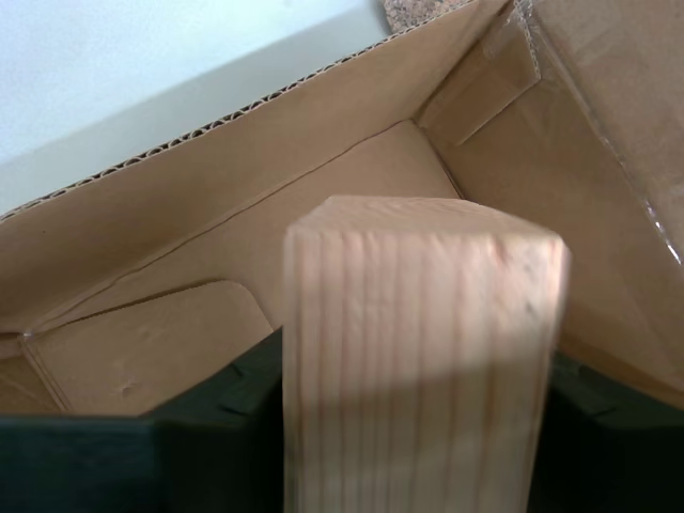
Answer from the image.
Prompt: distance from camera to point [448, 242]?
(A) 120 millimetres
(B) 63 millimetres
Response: B

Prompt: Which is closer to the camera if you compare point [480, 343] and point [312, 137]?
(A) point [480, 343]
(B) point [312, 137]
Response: A

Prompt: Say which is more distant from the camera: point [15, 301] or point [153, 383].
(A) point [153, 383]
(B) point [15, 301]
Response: A

